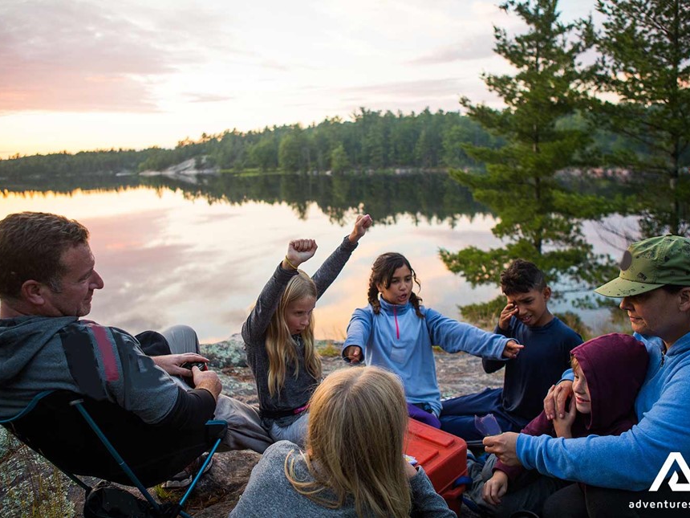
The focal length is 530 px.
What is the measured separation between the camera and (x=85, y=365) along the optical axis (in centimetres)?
194

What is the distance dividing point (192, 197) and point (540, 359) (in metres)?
49.5

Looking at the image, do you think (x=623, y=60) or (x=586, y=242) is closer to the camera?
(x=623, y=60)

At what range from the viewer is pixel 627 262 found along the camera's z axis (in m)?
2.25

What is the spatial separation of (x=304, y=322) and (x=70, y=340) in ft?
4.58

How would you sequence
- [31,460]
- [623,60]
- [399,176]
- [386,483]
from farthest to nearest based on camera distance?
1. [399,176]
2. [623,60]
3. [31,460]
4. [386,483]

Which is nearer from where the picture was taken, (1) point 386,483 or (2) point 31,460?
(1) point 386,483

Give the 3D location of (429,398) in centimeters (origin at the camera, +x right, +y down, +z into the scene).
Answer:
(58, 95, 359)

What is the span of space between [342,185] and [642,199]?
48004 mm

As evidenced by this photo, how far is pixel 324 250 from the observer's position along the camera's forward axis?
69.1ft

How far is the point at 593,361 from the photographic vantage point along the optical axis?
225 cm

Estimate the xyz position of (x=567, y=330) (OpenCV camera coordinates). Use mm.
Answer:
(1391, 446, 3286)

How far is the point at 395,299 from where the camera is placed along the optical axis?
376 cm

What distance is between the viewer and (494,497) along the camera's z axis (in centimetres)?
245

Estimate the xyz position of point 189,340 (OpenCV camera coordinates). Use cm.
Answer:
(-92, 48, 315)

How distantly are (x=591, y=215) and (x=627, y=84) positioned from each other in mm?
3498

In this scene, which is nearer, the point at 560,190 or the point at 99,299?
the point at 99,299

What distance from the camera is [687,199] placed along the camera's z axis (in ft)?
41.8

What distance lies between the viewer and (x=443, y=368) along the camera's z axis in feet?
20.3

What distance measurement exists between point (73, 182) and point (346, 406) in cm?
2155

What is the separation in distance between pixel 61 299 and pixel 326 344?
5.31 meters

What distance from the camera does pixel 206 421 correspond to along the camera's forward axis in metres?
2.37

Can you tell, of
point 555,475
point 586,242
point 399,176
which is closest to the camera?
point 555,475
